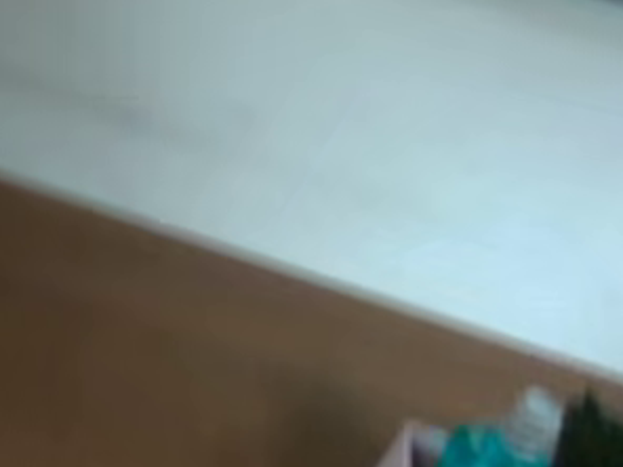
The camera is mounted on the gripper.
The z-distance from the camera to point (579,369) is 850 mm.
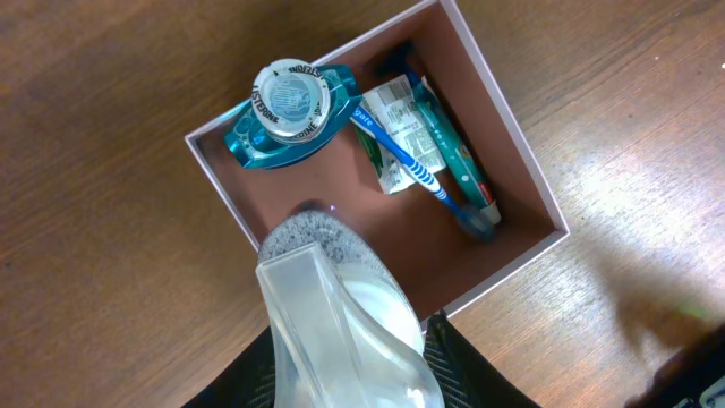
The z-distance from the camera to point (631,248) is 379 mm.
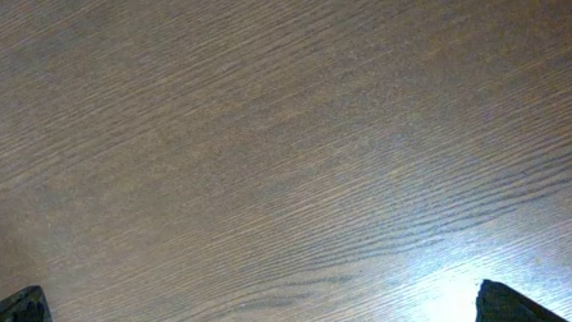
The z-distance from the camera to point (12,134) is 313 mm.
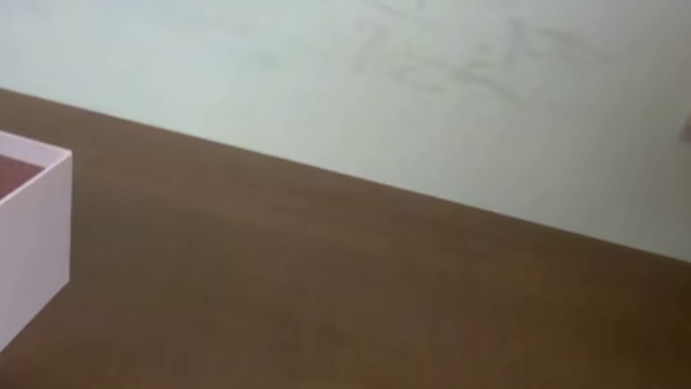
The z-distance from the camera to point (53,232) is 327 mm.
